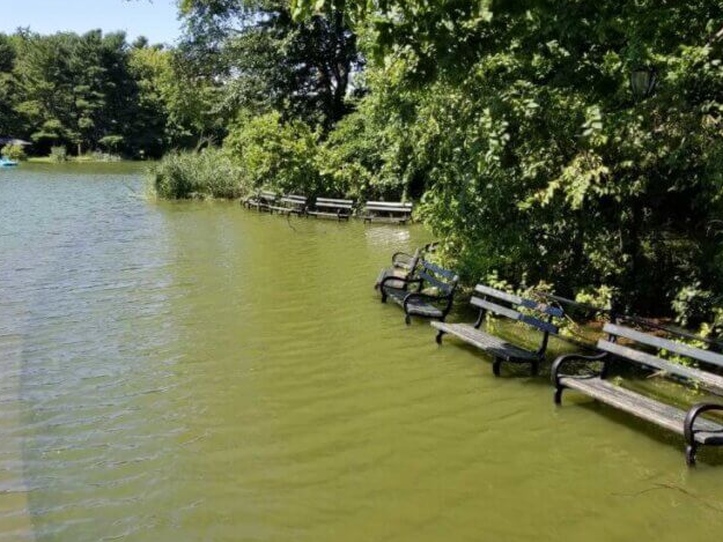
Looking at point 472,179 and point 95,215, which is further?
point 95,215

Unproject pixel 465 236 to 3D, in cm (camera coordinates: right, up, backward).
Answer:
(158, 52, -944)

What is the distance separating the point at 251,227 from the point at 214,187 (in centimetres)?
847

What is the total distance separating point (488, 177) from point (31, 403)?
20.5 feet

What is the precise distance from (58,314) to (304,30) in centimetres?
2255

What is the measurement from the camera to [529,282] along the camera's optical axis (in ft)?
31.2

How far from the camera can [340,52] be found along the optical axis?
99.0 ft

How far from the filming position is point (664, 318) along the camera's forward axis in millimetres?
8890

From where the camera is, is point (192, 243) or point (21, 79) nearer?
point (192, 243)

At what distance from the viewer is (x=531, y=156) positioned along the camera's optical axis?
8.16m

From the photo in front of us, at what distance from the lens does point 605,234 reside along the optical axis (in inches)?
351

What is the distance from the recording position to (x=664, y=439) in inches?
226

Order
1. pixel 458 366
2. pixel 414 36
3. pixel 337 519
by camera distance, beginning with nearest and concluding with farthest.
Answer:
pixel 337 519 < pixel 414 36 < pixel 458 366

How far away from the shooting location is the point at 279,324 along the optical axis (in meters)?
9.49

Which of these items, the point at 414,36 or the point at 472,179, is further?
the point at 472,179

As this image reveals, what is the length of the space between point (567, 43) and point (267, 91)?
25.0 metres

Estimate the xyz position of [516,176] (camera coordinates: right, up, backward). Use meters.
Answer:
(2.09, 1.28, -8.43)

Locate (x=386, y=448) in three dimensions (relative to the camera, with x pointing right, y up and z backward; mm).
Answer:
(229, -1614, -5558)

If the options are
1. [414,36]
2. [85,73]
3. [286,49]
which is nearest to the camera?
[414,36]

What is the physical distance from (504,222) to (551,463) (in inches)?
167

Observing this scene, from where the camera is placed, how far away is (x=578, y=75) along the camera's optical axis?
687cm

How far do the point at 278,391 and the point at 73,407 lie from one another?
219 centimetres

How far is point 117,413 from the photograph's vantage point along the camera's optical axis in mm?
6375
